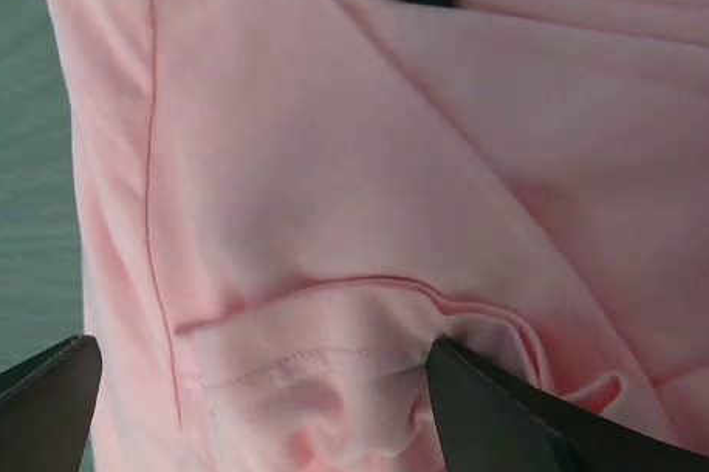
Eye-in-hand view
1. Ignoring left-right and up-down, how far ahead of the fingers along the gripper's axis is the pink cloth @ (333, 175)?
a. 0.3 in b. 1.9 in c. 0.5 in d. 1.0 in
d. 1.0 in
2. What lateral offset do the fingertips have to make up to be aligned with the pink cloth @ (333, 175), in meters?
right 0.017 m
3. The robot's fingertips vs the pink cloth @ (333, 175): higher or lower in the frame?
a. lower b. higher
a. lower
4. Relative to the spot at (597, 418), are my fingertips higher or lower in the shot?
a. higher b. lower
a. higher
